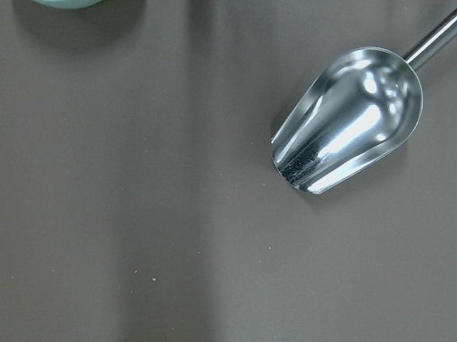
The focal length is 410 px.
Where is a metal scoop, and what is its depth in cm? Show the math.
Pixel: (358, 111)
Opposite edges: (355, 50), (420, 115)
Span in pixels = √((420 - 355)² + (115 - 50)²) = 92 px
Physical span ≈ 8.2 cm
Depth = focal length × physical span / span in pixels = 410 × 8.2 / 92 = 36.5 cm
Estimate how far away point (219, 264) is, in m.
0.406
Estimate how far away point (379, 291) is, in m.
0.403
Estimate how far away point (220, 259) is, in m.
0.406
